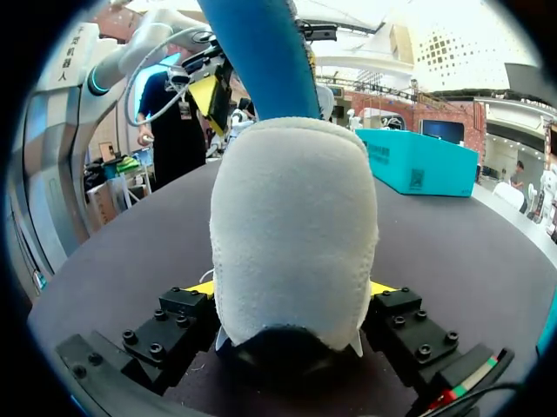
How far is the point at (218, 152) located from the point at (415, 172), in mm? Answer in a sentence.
It comes to 4731 mm.

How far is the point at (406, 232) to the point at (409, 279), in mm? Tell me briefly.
95 mm

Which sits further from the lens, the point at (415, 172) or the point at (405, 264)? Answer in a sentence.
That's the point at (415, 172).

